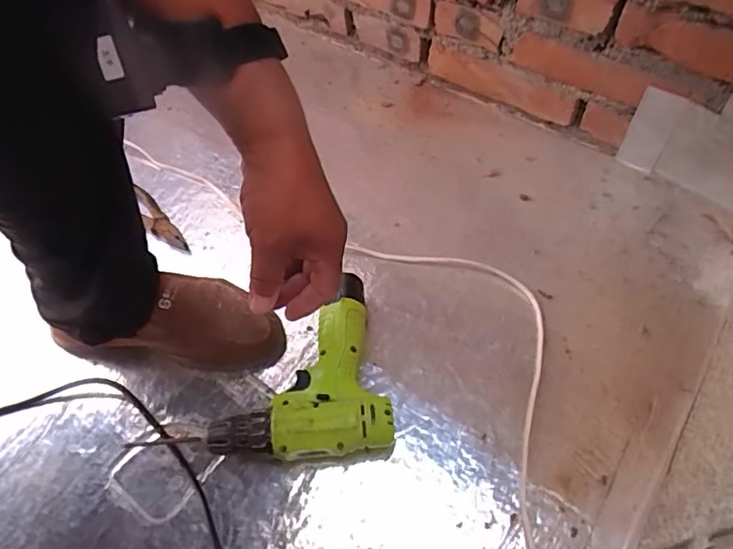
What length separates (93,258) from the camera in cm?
42.8

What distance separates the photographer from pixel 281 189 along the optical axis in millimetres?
351

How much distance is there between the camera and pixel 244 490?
0.504m

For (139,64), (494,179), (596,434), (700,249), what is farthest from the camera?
(494,179)

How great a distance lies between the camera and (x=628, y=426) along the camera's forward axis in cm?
51.3

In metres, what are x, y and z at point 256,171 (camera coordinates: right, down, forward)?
(-0.075, -0.070, 0.354)

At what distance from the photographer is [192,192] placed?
0.731 metres

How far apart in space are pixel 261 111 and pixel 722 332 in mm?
505

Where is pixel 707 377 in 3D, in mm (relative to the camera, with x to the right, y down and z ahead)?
(329, 100, 504)

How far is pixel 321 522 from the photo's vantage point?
483 mm

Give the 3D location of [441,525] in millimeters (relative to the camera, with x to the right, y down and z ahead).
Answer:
(69, 231, 482)

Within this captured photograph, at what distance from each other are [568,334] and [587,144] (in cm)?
29.3

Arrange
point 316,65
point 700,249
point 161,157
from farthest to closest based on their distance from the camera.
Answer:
point 316,65 > point 161,157 > point 700,249

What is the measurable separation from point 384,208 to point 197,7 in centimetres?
41.6

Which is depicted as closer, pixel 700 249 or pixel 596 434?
pixel 596 434

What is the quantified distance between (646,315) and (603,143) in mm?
251

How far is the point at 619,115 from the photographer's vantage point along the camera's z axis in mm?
659

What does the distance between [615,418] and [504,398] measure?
4.29 inches

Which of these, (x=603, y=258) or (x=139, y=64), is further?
(x=603, y=258)

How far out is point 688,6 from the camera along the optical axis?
0.522m

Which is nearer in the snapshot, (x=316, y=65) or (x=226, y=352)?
(x=226, y=352)

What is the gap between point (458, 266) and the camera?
630 mm

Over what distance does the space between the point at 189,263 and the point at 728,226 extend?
664mm
